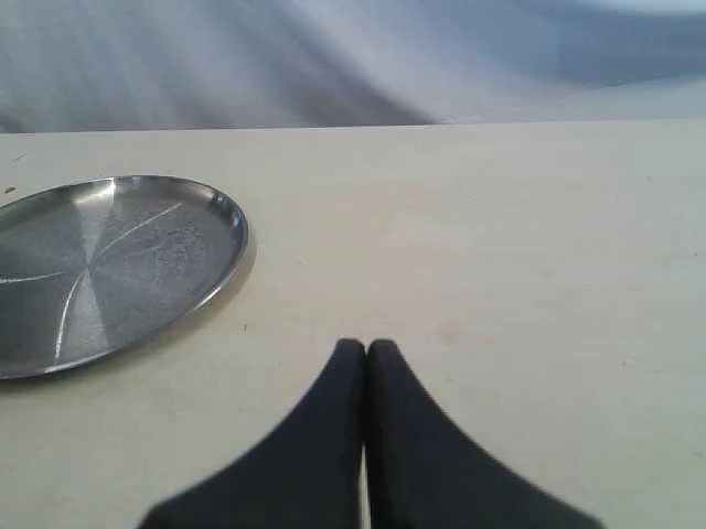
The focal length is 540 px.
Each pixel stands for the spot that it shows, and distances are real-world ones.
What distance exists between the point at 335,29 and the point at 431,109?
0.669 ft

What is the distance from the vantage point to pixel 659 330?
0.373 m

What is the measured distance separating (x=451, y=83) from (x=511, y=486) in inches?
34.60

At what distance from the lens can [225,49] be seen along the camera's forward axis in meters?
0.878

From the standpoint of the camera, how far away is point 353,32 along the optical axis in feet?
2.769

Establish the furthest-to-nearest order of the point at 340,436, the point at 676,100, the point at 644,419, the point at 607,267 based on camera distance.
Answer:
1. the point at 676,100
2. the point at 607,267
3. the point at 644,419
4. the point at 340,436

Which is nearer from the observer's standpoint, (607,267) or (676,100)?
(607,267)

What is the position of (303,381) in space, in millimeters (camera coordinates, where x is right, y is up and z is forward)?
(-30, -89, 347)

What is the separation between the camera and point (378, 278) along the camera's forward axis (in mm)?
432

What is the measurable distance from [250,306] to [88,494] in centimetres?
15.9

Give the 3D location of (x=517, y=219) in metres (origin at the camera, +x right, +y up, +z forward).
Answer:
(0.151, 0.020, 0.495)

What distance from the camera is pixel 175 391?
344mm

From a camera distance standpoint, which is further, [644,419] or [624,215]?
[624,215]

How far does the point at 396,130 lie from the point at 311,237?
0.251 m

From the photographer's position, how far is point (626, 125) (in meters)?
0.661

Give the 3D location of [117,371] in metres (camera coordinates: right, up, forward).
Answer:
(-0.154, -0.086, 0.360)

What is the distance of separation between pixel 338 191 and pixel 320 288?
157mm

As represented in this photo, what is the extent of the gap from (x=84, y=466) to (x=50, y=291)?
17.3 centimetres

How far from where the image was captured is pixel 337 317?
394mm

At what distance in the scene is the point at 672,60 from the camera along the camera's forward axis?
839 mm

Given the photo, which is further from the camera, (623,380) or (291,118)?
(291,118)

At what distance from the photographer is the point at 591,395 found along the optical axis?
0.330 metres

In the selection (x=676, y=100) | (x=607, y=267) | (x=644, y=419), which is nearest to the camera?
(x=644, y=419)
